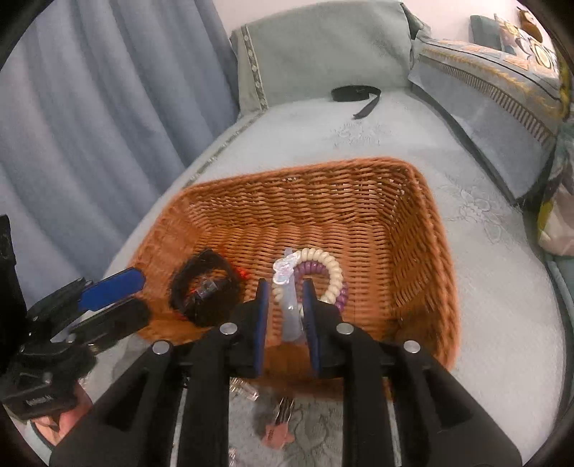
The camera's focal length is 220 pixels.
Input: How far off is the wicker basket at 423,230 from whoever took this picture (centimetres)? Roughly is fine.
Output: approximately 13 centimetres
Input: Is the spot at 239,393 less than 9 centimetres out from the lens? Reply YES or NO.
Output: NO
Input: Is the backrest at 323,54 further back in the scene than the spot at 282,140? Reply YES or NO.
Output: YES
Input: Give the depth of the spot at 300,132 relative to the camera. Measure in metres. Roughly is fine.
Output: approximately 0.49 metres
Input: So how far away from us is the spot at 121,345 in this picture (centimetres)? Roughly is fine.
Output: approximately 21 centimetres
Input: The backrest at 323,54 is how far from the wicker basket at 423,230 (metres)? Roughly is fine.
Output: approximately 0.88 metres
